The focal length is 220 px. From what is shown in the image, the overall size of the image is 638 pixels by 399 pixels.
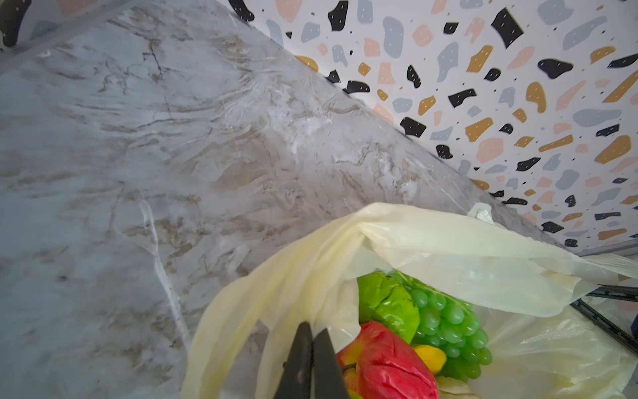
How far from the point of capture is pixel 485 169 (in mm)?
523

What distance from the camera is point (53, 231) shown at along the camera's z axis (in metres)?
0.165

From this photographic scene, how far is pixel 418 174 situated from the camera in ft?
1.375

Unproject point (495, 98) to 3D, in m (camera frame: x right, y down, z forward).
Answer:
(0.330, -0.187, 0.411)

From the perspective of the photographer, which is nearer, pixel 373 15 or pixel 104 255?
pixel 104 255

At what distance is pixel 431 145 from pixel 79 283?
22.85 inches

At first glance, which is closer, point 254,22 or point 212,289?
point 212,289

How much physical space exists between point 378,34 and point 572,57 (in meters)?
0.295

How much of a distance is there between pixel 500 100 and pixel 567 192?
0.306 meters

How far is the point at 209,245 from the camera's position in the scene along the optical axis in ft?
0.685

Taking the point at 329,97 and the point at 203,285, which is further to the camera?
the point at 329,97

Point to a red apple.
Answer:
(389,363)

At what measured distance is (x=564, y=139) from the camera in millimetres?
435

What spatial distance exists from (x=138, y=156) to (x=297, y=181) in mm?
162

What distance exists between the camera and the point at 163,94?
0.249 meters

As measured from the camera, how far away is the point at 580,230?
589 millimetres

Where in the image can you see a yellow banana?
[429, 358]

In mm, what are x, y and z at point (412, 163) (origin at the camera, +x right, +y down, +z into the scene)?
(184, -77, 424)

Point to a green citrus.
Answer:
[386, 300]

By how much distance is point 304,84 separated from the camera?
1.223ft
